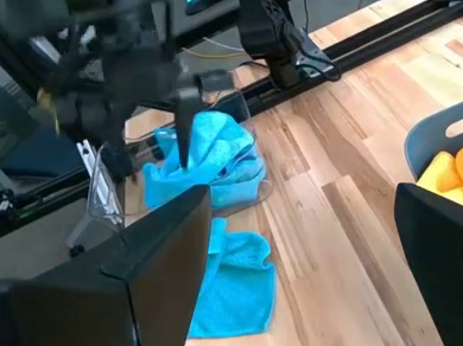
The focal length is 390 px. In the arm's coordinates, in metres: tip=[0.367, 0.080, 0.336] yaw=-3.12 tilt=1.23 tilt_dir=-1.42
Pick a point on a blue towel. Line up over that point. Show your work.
Blue towel: at (236, 293)
Where the gripper would land: below the image
Offset right in the image: about -0.185 m
Offset up in the image: about 0.157 m
Image right, in the arm's axes = (cos(yaw), sin(yaw)) = (cos(-3.12), sin(-3.12)) = (-1.000, -0.022)
Image up, in the arm's axes = (-sin(yaw), cos(yaw)) = (0.022, -1.000)
Move = offset right * image right + offset up * image up = -0.185 * (-1.000, -0.022) + 0.157 * (0.022, -1.000) = (0.188, -0.153) m
New position = tip + move = (0.367, 0.080) + (0.188, -0.153) = (0.555, -0.073) m
Length of the move = sqrt(0.188^2 + (-0.153)^2) = 0.242 m
Already lined up (within 0.02 m)? 0.242 >= 0.02, so no
